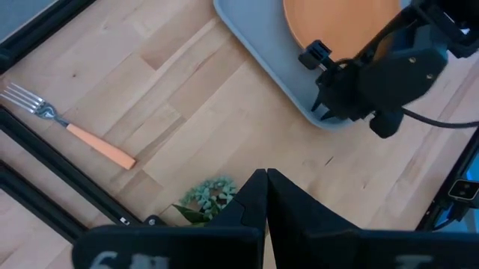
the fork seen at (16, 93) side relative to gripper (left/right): Left
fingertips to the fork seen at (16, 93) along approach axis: 0.253 meters
